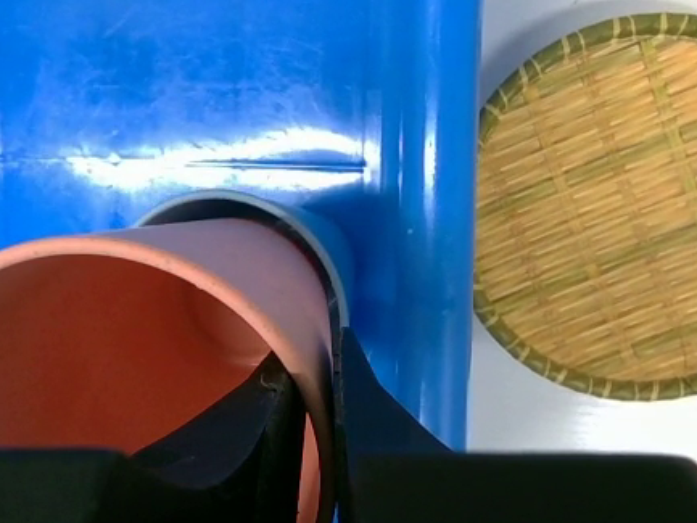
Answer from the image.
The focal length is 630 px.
Work out how far the spot at 301,58 is from the pink cup seen at 107,345. [metres]
Answer: approx. 0.201 m
Is the spot at 7,193 further away from the camera than the pink cup seen at 107,345? Yes or no?
Answer: yes
Depth to the spot at 559,293, please. [metres]
Answer: approx. 0.310 m
Is the spot at 692,370 less than 0.2 m out from the lens? Yes or no?
Answer: no
From where this photo was taken, how far away is the spot at 301,58 (metres)?
Answer: approx. 0.319 m
